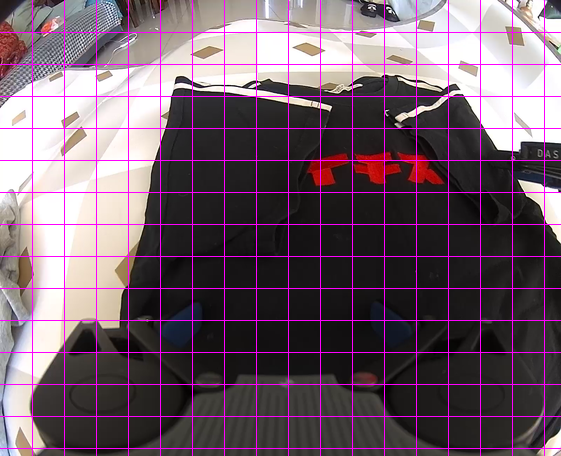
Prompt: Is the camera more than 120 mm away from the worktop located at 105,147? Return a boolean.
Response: True

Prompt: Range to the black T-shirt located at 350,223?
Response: I'd say 175 mm.

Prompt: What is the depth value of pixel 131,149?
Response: Approximately 220 mm.

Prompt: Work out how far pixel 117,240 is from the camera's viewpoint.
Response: Depth: 176 mm.

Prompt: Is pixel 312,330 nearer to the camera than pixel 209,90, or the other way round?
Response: Pixel 312,330, by the look of it.

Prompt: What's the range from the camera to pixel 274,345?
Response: That's 140 mm.

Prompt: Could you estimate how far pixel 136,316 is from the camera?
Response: Its depth is about 138 mm.

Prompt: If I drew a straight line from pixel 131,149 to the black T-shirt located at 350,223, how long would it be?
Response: Looks like 222 mm.

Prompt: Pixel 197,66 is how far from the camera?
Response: Roughly 317 mm.

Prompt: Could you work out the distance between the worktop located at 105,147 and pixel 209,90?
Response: approx 141 mm

